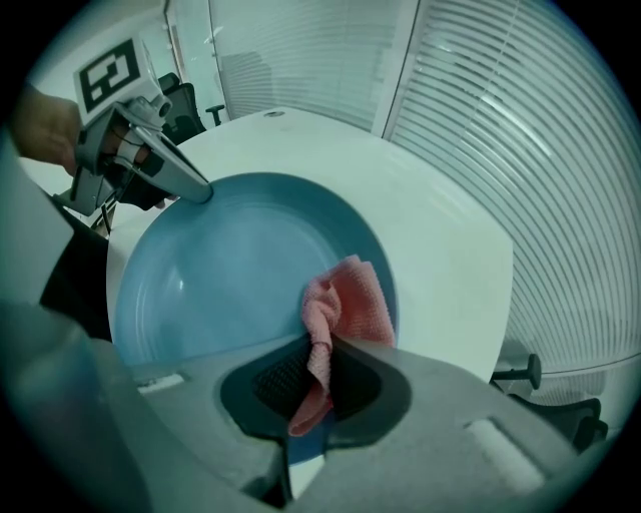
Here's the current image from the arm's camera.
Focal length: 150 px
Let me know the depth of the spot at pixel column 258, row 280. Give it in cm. 13cm
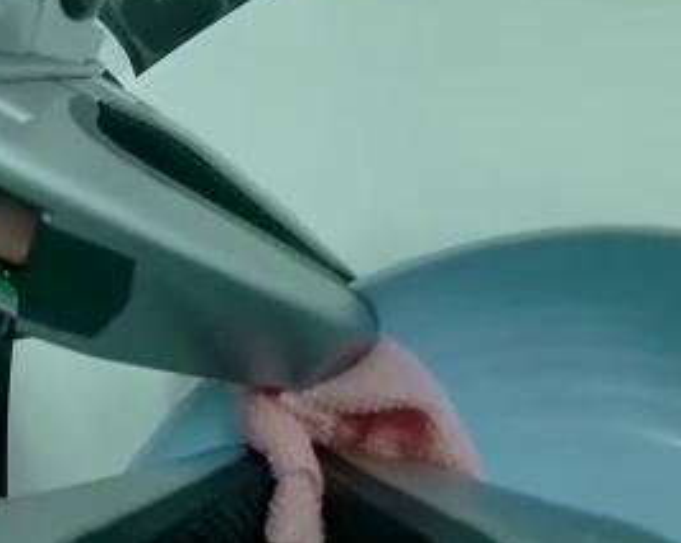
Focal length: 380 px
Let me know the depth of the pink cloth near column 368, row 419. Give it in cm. 10cm
